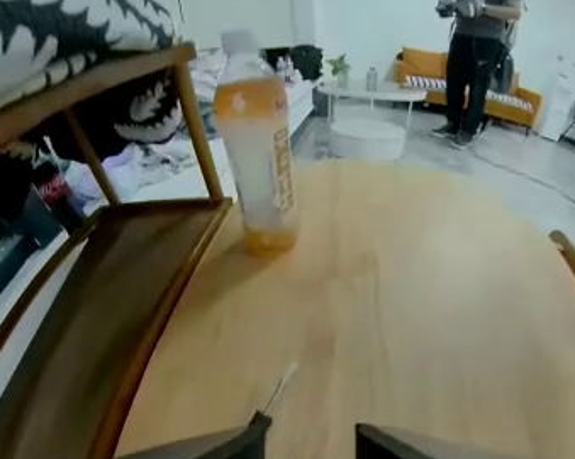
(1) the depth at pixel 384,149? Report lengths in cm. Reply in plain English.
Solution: In this image, the depth of pixel 384,149 is roughly 144.9 centimeters.
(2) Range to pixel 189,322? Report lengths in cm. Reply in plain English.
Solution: Pixel 189,322 appears at a camera distance of 23.7 centimeters.
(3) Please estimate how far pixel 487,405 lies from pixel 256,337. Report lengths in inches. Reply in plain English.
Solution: The straight-line distance between pixel 487,405 and pixel 256,337 is 8.2 inches.
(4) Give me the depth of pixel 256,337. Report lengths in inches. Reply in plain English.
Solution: Pixel 256,337 lies at roughly 8.5 inches from the camera.
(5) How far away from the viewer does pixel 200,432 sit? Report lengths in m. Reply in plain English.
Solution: The depth of pixel 200,432 is 0.149 meters.
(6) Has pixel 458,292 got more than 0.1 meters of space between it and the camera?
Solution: yes
